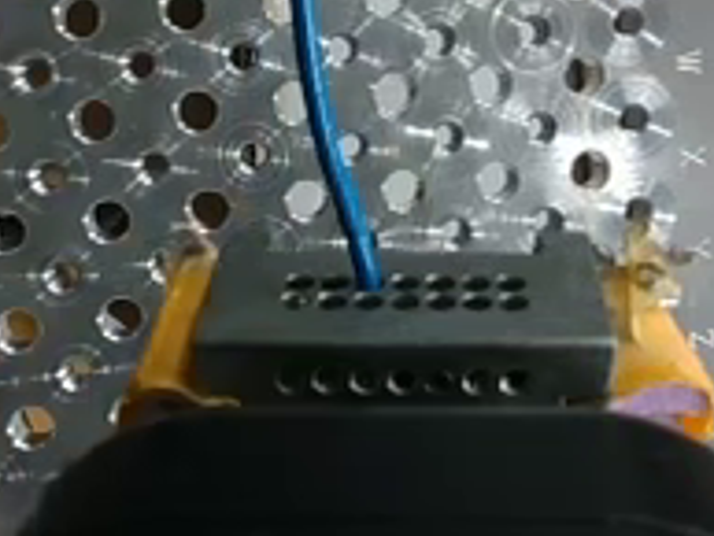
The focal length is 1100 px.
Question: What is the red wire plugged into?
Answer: The wire is blue, and it goes into a dark block with holes

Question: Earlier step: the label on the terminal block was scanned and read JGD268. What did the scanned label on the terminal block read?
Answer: JGD268

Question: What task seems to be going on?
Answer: Inserting or removing a wire

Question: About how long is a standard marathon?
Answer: A standard marathon is about 42.2 kilometres long.

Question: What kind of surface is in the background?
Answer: A shiny metal plate with many holes

Question: is the spot at pixel (575, 112) further away than 0.3 m from cam
Answer: No.

